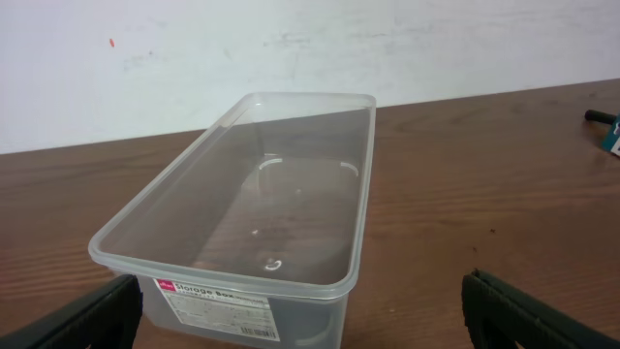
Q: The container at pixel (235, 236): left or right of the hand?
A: left
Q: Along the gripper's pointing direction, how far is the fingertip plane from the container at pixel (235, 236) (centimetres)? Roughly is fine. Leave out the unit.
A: 22
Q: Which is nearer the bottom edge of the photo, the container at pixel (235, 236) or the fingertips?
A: the fingertips
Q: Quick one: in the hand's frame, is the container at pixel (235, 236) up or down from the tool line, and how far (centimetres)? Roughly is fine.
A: 15 down
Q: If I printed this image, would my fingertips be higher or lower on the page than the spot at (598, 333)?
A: higher
